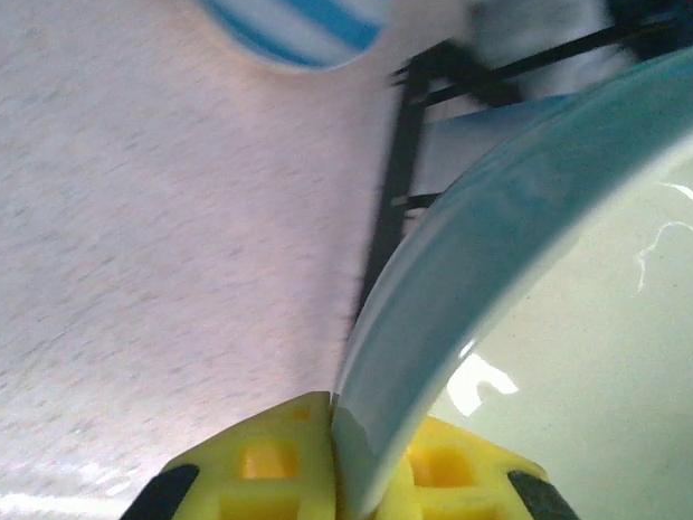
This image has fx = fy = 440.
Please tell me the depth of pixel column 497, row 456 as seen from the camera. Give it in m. 0.066 metres.
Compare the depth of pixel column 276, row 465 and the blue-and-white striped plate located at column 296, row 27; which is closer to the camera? Pixel column 276, row 465.
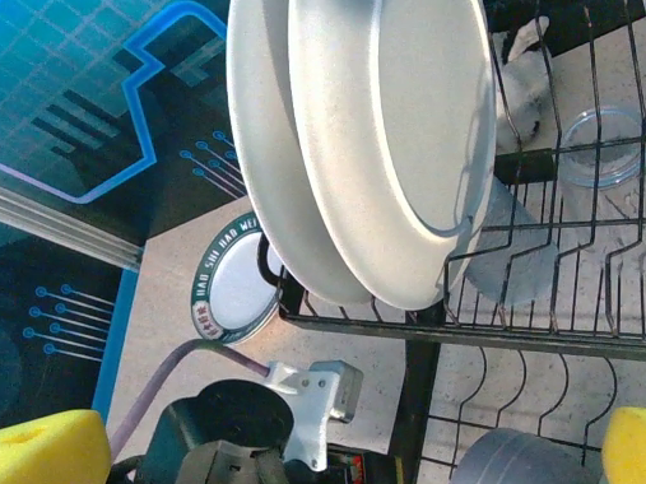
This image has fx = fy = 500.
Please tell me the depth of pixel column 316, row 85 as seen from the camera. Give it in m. 0.173 metres.
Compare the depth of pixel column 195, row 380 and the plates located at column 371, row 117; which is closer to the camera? The plates located at column 371, row 117.
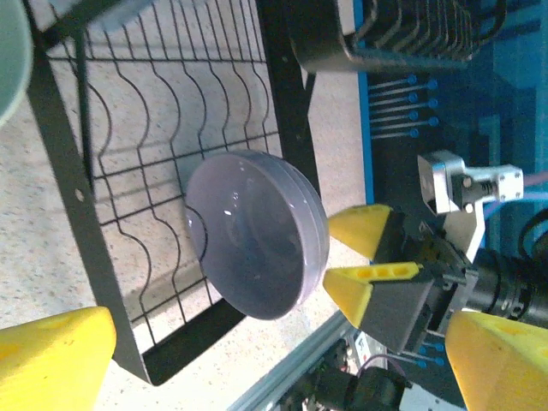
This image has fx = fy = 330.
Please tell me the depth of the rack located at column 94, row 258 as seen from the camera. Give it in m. 0.237 metres.
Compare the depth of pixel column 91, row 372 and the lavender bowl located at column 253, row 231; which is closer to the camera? Pixel column 91, row 372.
